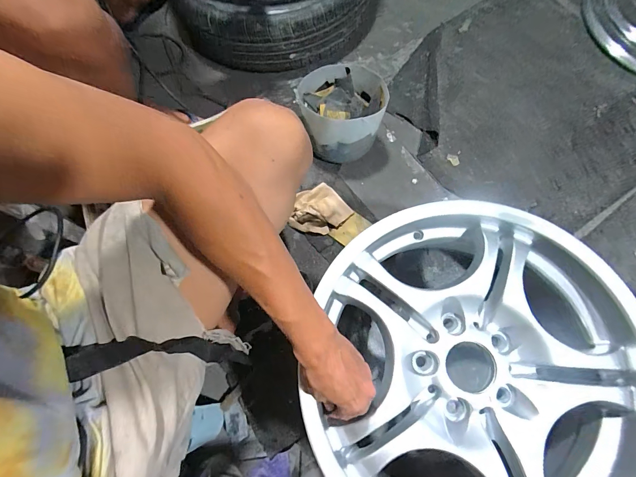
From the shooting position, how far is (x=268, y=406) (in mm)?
597

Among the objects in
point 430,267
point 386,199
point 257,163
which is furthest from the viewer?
point 386,199

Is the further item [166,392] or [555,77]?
[555,77]

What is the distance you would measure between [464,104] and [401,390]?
2.166 feet

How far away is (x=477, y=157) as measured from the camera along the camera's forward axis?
725 millimetres

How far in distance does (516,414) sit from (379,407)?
186 mm

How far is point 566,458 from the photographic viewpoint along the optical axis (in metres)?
0.440

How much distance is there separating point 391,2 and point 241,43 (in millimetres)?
423

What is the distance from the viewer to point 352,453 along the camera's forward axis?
0.430 metres

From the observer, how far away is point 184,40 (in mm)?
876

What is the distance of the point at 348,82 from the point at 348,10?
237 mm

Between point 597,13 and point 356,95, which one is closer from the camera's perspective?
point 356,95

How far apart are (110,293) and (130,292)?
0.065ft

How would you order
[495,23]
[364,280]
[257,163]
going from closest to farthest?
[257,163]
[364,280]
[495,23]

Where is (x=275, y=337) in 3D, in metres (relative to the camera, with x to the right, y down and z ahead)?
(-0.078, 0.182, 0.595)

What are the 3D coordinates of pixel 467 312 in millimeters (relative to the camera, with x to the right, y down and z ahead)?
(214, 107, 463)

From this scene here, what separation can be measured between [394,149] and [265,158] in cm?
50.5

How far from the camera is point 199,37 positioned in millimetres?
836

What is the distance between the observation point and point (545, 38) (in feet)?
2.587

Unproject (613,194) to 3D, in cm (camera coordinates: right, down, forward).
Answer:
(61.8, -9.3, 67.6)

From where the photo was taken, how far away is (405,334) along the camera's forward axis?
1.480 ft

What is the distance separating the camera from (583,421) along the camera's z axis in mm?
450

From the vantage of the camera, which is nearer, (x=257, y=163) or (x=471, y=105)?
(x=257, y=163)
